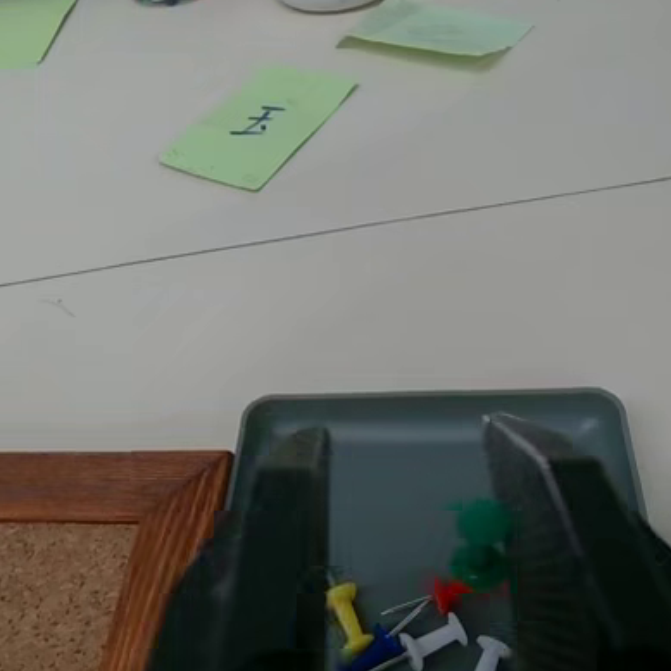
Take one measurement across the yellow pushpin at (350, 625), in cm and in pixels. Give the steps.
True size ≈ 1.5 cm
Edges: (338, 586), (359, 652)
Size in pixels = √((359 − 338)² + (652 − 586)²) = 69 px
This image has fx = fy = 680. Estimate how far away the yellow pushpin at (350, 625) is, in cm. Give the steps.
Distance from the camera = focal length × true size / size in pixels = 680 × 1.5 / 69 = 14.8 cm
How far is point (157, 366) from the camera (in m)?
0.207
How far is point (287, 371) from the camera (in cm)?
20.0
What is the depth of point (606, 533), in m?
0.067
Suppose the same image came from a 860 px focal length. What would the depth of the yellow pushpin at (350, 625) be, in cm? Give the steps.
Distance from the camera = focal length × true size / size in pixels = 860 × 1.5 / 69 = 18.7 cm
